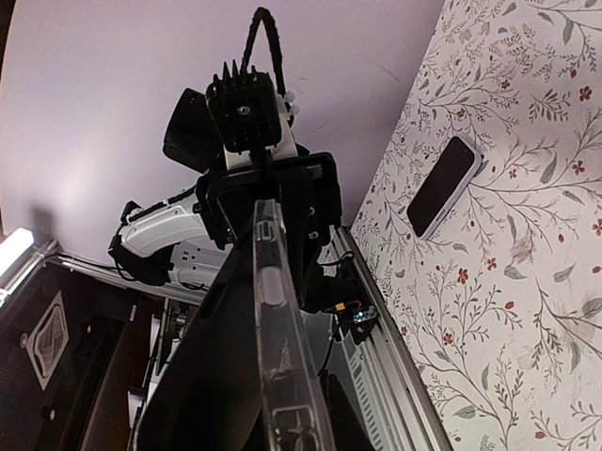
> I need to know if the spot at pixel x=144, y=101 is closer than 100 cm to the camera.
yep
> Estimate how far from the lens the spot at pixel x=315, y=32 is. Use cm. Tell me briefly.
The spot at pixel x=315, y=32 lies at roughly 56.8 cm from the camera.
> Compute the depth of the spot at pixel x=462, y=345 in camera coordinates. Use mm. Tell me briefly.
The distance from the camera to the spot at pixel x=462, y=345 is 313 mm.
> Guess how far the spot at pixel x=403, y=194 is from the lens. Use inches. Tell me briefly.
The depth of the spot at pixel x=403, y=194 is 20.7 in.
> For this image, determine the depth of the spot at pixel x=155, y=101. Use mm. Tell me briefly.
Looking through the camera, the spot at pixel x=155, y=101 is about 585 mm away.
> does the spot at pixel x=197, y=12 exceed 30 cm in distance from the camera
yep
